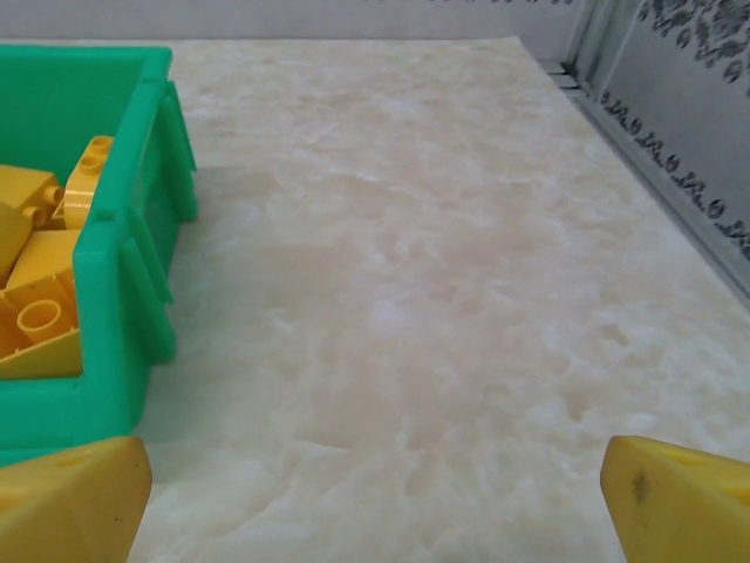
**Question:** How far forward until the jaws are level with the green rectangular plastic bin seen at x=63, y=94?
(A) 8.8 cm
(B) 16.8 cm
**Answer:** (B)

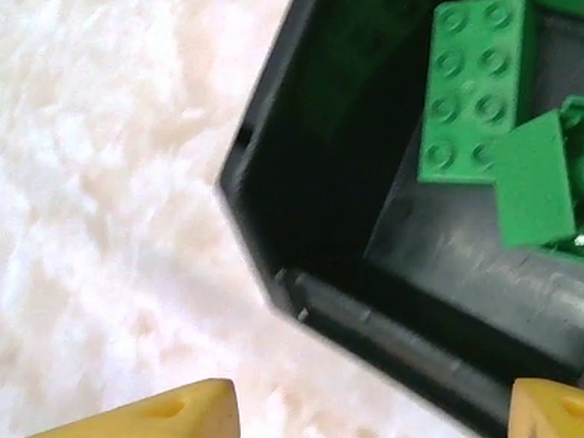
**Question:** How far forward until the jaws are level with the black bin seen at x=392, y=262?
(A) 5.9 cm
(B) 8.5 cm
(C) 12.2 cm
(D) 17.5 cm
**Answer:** (C)

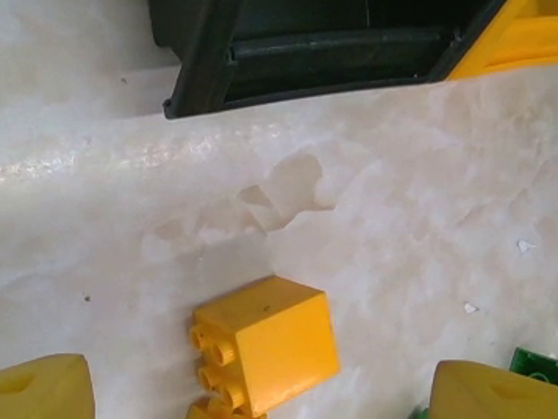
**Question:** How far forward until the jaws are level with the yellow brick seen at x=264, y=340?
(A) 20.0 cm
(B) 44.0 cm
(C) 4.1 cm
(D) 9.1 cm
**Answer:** (D)

